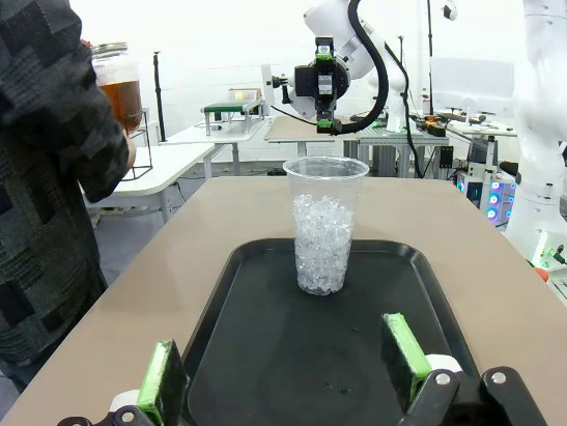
Operator: For this image, determine the depth of the spot at pixel (x=484, y=180). I need it in mm.
Robot: Roughly 2392 mm
Operator: whats closer to the camera the spot at pixel (x=206, y=222) or the spot at pixel (x=362, y=288)
Robot: The spot at pixel (x=362, y=288)
Operator: How far is the spot at pixel (x=3, y=268) located from the spot at pixel (x=206, y=222) in mm?
Robot: Roughly 351 mm
